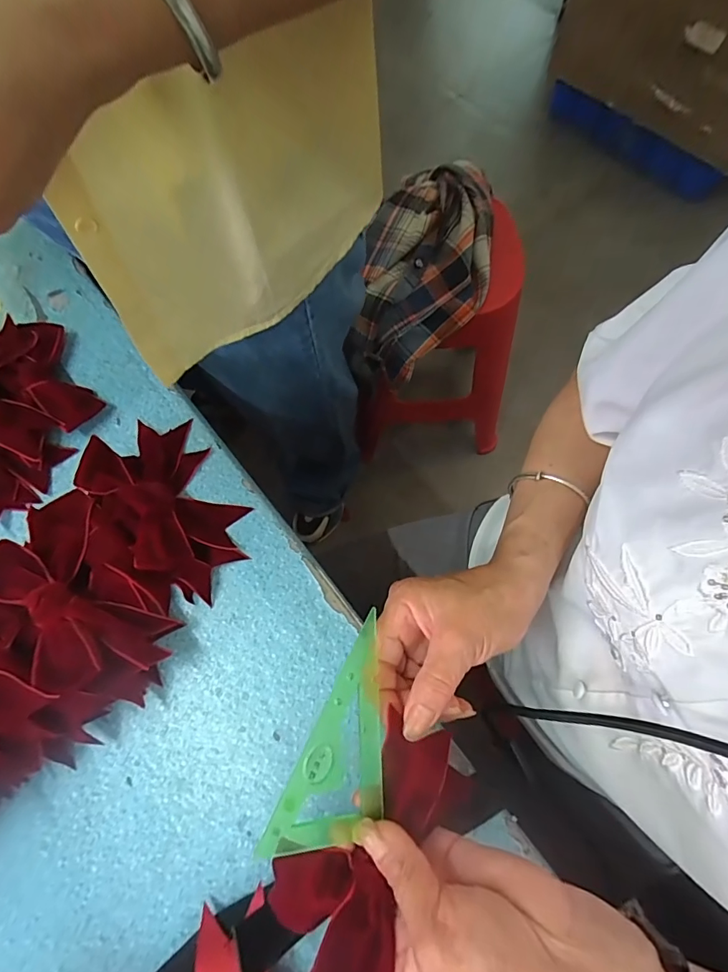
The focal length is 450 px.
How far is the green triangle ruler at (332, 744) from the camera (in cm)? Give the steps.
Opposite edges: (374, 609), (259, 858)
True span: about 15.0 cm
Span in pixels = sqrt((374 - 259)^2 + (858 - 609)^2) = 274 px
Depth = focal length * true span / span in pixels = 450 * 15.0 / 274 = 24.6 cm
